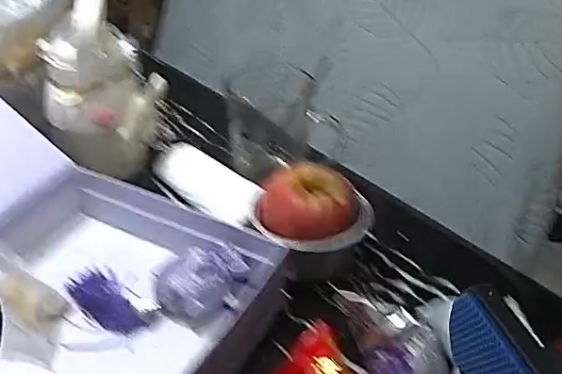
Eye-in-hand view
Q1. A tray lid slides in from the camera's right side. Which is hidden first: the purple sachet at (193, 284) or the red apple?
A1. the red apple

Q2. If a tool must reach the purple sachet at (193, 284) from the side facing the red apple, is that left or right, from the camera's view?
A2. right

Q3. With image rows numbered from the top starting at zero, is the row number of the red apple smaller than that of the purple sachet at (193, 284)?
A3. yes

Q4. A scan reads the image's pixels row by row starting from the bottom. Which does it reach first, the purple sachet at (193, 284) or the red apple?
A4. the purple sachet

